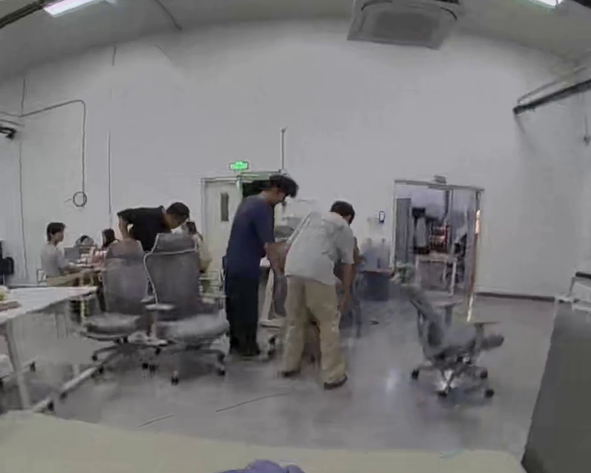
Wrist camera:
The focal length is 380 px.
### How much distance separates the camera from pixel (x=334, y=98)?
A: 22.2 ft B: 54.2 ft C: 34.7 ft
A

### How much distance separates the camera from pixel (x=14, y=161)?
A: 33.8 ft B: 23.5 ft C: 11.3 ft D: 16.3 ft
B

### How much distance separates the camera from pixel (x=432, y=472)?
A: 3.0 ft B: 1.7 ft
A

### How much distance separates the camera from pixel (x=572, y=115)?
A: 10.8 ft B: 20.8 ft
B

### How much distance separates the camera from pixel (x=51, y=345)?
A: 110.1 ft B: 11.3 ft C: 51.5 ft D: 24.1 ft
B

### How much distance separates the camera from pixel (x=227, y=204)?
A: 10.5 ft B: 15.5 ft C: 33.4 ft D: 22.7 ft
D

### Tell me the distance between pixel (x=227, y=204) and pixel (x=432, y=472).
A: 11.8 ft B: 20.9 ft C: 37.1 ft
B

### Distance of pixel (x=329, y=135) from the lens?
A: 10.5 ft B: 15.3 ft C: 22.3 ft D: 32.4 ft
C

